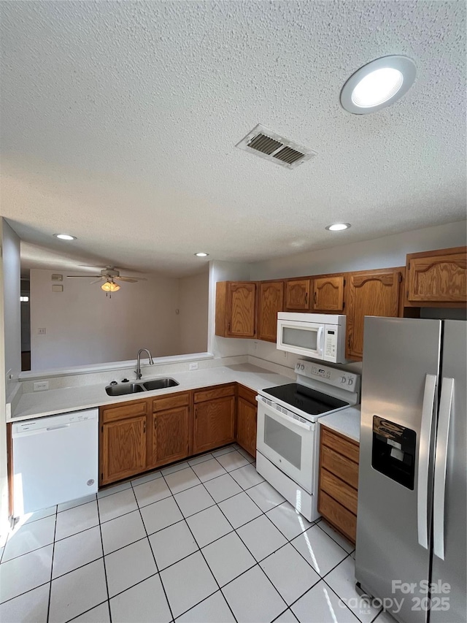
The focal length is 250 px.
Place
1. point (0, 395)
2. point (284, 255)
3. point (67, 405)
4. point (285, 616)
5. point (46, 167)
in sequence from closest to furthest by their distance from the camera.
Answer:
point (46, 167), point (285, 616), point (0, 395), point (67, 405), point (284, 255)

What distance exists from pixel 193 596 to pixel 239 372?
2.03 m

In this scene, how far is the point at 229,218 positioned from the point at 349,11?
1.29m

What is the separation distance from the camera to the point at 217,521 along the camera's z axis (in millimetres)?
1969

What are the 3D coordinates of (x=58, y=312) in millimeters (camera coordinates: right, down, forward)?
(-3436, 29, 4871)

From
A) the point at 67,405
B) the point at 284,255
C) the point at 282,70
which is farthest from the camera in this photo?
the point at 284,255

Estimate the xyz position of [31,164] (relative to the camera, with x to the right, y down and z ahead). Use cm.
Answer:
(-92, -66, 112)

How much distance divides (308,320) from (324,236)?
0.76 meters

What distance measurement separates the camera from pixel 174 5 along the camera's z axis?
1.67ft

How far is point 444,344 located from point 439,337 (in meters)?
0.04

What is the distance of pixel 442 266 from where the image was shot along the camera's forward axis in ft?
4.93

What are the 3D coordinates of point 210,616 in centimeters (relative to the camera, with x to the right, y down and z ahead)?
(-13, 168, 137)

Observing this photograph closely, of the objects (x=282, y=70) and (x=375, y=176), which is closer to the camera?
(x=282, y=70)

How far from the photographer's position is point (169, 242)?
8.18 feet

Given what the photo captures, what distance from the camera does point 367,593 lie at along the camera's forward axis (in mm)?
1492

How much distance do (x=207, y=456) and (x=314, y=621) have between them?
1.62 m

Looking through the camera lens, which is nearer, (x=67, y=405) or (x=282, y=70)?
(x=282, y=70)

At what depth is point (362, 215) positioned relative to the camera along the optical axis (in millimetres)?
1667

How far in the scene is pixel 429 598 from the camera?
48.2 inches

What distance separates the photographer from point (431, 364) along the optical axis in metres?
1.24

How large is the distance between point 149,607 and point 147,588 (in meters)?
0.10

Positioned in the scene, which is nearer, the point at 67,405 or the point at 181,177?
the point at 181,177

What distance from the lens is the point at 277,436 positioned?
2287 mm
